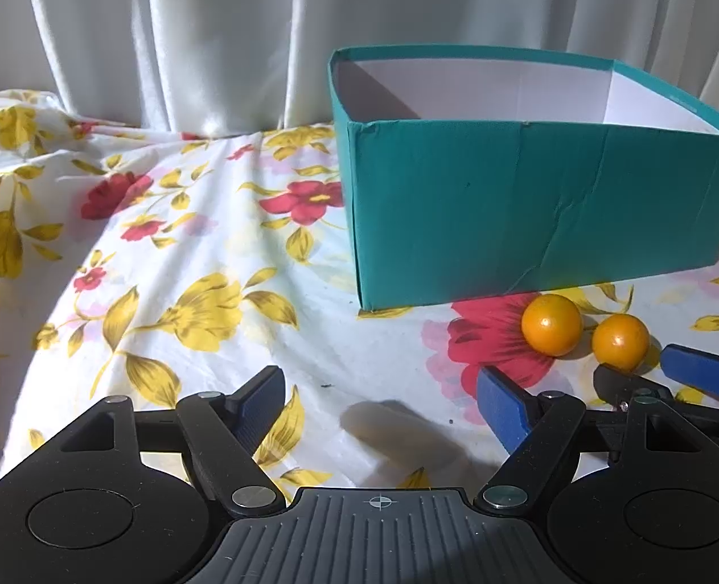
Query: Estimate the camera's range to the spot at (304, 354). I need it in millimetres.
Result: 217
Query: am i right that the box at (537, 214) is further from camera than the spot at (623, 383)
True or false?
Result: true
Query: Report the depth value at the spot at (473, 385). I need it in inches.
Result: 7.9
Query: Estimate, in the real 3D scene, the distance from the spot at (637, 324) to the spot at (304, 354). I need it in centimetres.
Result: 17.2
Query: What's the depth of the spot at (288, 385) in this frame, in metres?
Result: 0.202
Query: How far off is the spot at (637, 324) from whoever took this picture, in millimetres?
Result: 181
